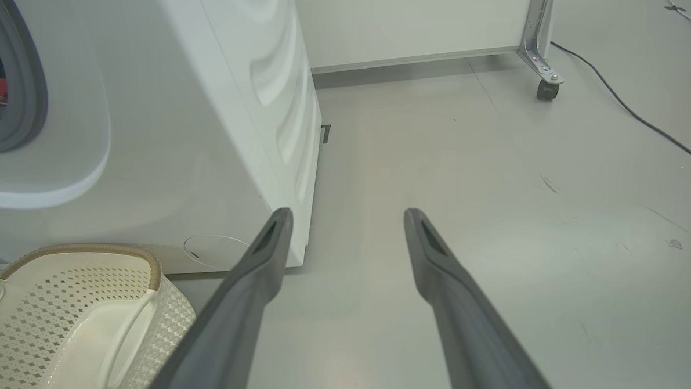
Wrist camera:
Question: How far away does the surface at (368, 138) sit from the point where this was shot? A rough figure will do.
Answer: That's 725 millimetres.

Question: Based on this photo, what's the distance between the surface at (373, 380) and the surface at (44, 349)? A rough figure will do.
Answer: That's roughly 510 millimetres.

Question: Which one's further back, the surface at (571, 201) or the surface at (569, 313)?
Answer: The more distant is the surface at (571, 201).

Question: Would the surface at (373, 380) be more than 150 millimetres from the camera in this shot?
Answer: Yes

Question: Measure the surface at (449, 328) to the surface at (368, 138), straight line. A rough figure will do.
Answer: approx 678 millimetres

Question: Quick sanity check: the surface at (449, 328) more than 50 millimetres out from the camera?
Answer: Yes

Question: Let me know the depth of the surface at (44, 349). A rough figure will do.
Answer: 392 millimetres.

